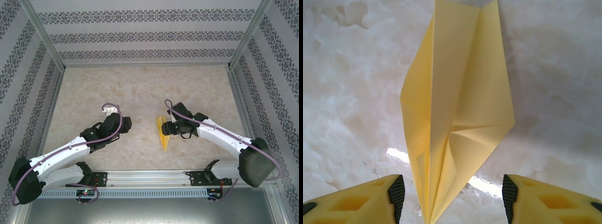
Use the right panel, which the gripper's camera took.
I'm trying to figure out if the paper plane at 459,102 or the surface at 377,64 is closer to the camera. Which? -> paper plane at 459,102
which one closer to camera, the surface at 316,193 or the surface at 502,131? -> surface at 502,131
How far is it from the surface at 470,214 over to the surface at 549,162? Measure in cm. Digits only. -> 9
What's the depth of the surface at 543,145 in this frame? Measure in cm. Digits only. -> 15
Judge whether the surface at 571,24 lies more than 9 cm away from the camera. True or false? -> True.
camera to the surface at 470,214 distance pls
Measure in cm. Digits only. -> 17
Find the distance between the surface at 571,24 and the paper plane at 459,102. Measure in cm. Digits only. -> 11
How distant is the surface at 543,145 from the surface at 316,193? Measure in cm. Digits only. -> 26
